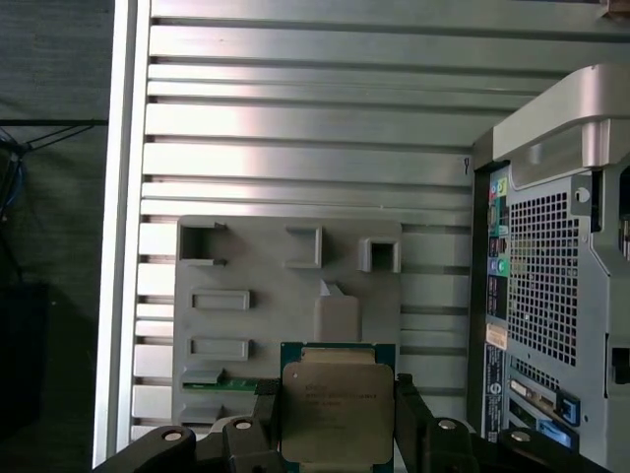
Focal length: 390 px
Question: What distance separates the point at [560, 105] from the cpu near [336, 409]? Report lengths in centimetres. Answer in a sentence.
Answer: distance from the point at [560, 105] to the cpu near [336, 409] is roughly 22.4 centimetres

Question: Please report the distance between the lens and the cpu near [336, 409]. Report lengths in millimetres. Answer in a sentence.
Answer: In this image, the depth of the cpu near [336, 409] is roughly 148 millimetres.

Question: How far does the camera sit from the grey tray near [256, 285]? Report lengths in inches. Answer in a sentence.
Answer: From the lens, the grey tray near [256, 285] is about 14.8 inches away.

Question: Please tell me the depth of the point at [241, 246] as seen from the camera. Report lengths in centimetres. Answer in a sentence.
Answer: The range from the camera to the point at [241, 246] is 37.9 centimetres.

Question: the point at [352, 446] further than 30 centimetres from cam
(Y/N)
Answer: N

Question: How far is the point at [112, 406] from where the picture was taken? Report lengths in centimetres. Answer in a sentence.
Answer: The range from the camera to the point at [112, 406] is 38.2 centimetres.

